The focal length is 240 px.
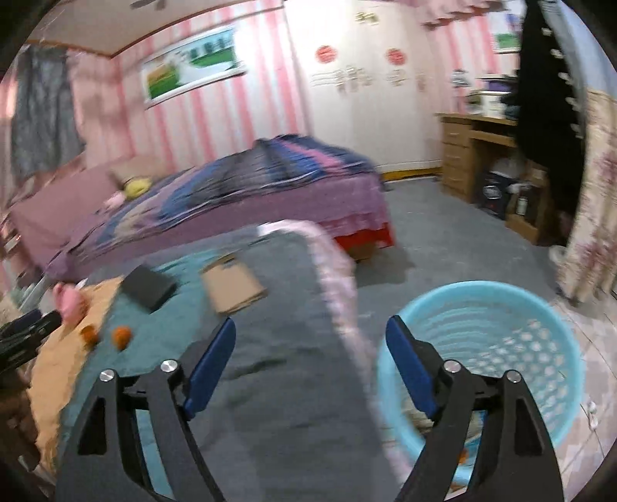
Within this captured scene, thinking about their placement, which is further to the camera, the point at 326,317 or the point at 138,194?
the point at 138,194

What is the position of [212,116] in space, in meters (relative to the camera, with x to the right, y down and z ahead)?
(-1.130, -1.598, 2.287)

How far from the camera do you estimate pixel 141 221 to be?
0.91 meters

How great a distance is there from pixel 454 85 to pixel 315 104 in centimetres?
144.6

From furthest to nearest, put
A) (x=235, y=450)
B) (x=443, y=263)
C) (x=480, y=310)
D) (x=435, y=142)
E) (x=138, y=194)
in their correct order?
1. (x=435, y=142)
2. (x=138, y=194)
3. (x=443, y=263)
4. (x=480, y=310)
5. (x=235, y=450)

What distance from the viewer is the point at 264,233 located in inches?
18.26

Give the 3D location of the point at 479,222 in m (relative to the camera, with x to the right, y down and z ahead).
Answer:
(1.187, -0.217, 1.338)

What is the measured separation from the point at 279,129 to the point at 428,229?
2047 mm

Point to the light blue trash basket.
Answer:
(539, 309)

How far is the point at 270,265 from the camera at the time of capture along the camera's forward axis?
365 mm

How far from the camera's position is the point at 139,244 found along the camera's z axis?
86.9 centimetres

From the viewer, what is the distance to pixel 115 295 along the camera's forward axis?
1.225 feet

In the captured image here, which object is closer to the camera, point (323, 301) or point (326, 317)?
point (326, 317)

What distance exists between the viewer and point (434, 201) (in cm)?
172.4

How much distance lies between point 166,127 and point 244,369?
3.08 m

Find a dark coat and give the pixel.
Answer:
(547, 97)

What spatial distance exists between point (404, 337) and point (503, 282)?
1163mm

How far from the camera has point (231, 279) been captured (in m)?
0.35

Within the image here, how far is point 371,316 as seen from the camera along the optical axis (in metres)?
0.89

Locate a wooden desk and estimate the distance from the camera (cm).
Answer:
(481, 155), 137.9 cm
